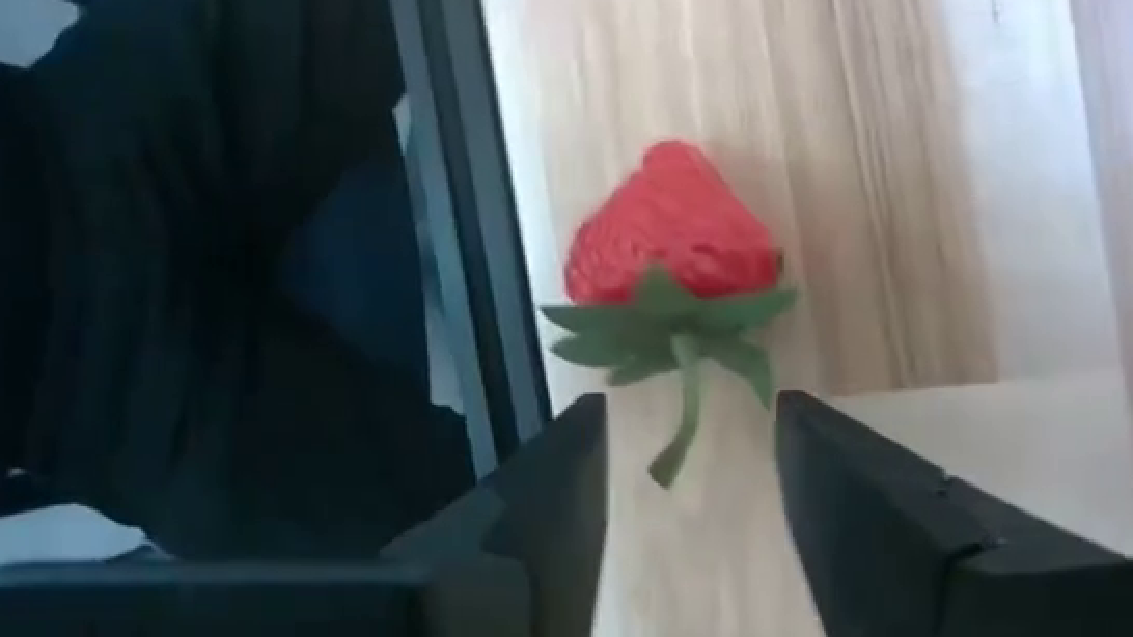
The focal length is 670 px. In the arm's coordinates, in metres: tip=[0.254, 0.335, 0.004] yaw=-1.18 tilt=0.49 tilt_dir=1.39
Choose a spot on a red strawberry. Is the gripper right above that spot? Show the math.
Red strawberry: at (671, 235)
Going straight down, the gripper lands at: (712, 398)
Offset right in the picture ≈ 0.003 m
Offset up in the picture ≈ 0.029 m
Picture right, in the arm's axes = (cos(yaw), sin(yaw)) = (cos(-1.18), sin(-1.18)) = (0.381, -0.925)
Picture up, in the arm's axes = (-sin(yaw), cos(yaw)) = (0.925, 0.381)
Move = offset right · picture right + offset up · picture up = 0.003 · (0.381, -0.925) + 0.029 · (0.925, 0.381) = (0.028, 0.008) m
Goal = tip + move = (0.254, 0.335) + (0.028, 0.008) = (0.282, 0.343) m
Length of the move = √(0.028² + 0.008²) = 0.029 m
Lined up (within 0.02 m)? 0.029 ≥ 0.02, so no
